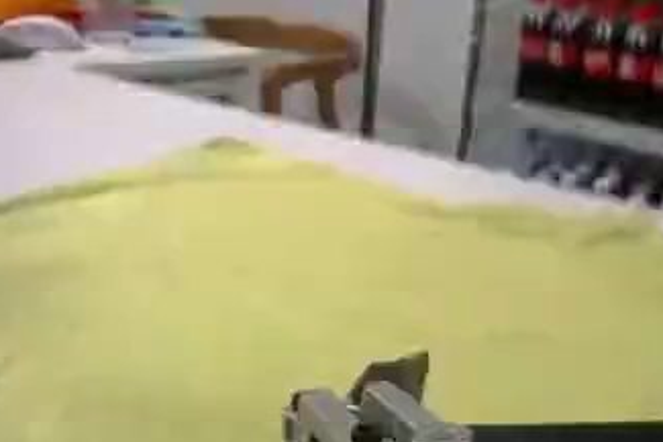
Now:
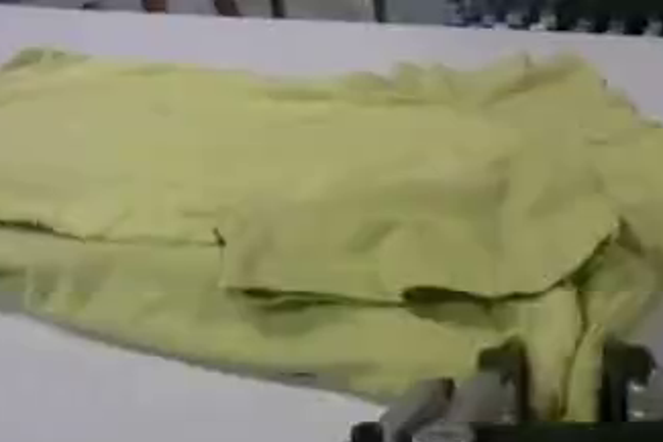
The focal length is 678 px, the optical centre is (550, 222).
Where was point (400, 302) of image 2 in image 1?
hidden
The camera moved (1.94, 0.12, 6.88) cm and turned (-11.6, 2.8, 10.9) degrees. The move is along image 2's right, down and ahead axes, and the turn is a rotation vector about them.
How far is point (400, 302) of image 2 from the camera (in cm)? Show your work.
Match in image 1: hidden, so can't triangulate
Depth by eye: about 25.2 cm
